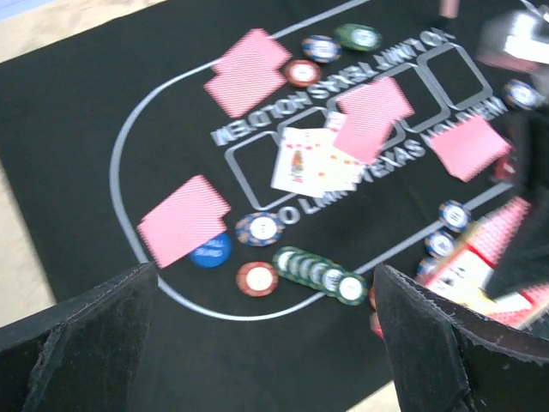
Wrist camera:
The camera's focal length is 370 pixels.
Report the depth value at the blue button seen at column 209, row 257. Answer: 44.5 cm, roughly.
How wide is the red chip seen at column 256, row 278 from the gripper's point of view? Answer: Roughly 4.9 cm.
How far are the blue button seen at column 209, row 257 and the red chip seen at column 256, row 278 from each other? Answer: About 6.4 cm apart.
